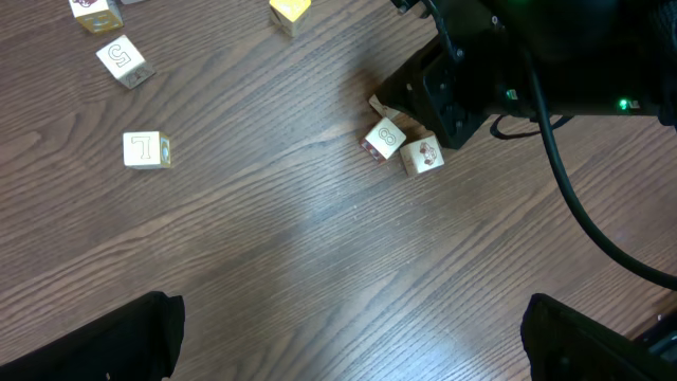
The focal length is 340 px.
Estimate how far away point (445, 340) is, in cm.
36.0
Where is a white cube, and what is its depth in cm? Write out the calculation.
Position in the image: (421, 152)
Edge pixels: (416, 141), (427, 169)
Apparent size = √((427 - 416)² + (169 - 141)²) = 30 px
Real size ≈ 3.0 cm
Distance = focal length · real size / apparent size = 340 · 3.0 / 30 = 34.0 cm
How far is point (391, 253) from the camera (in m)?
0.36
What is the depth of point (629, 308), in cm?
38.9
